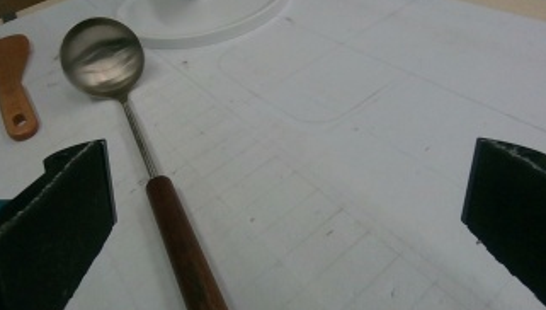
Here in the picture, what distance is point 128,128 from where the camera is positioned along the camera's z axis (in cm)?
28.9

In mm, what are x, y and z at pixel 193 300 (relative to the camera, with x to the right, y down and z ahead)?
(-37, 67, 172)

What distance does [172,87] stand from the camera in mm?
322

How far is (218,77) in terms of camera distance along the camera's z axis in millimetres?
325

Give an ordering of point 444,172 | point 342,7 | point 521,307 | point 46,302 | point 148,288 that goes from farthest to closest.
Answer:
point 342,7 → point 444,172 → point 148,288 → point 521,307 → point 46,302

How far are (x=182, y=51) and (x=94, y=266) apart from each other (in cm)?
22.9

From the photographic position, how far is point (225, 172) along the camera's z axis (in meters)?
0.24

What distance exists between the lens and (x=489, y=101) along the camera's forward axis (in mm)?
265

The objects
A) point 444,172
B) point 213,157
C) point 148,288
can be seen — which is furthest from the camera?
point 213,157

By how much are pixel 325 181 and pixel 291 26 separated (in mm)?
203

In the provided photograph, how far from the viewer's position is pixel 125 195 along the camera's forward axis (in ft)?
0.79

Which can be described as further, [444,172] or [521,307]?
[444,172]

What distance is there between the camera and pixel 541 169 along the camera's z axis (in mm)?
70

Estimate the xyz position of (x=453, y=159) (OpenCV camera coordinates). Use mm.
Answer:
(109, 2, 233)

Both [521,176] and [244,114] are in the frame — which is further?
[244,114]

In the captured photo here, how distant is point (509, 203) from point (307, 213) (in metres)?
0.14

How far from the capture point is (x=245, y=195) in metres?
0.23

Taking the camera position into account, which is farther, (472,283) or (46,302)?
(472,283)

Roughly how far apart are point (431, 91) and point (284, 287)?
18.3 cm

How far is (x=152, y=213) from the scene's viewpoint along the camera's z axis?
228 mm

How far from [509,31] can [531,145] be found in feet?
0.46

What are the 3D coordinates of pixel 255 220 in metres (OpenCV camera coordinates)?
(-0.010, 0.038, 0.217)

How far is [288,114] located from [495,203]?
20.6 cm
